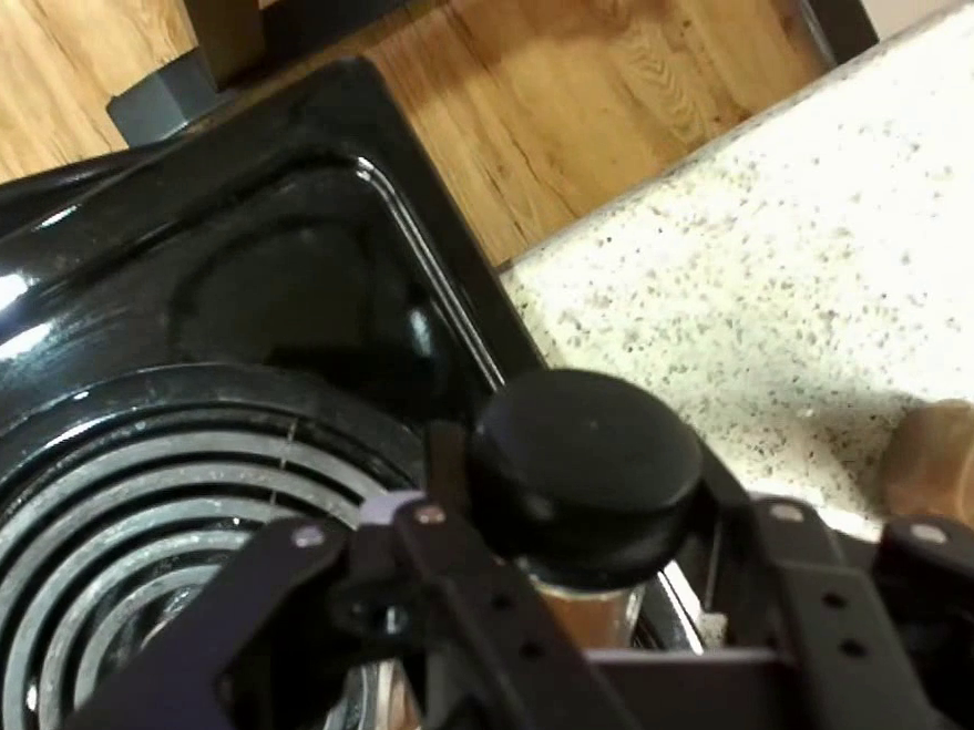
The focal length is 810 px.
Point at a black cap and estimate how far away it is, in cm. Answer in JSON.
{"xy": [582, 450], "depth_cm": 14.8}
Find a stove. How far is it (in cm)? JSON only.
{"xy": [168, 378], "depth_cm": 29.3}
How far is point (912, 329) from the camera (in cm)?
38.6
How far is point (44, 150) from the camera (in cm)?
109.3
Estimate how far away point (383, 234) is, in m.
0.30
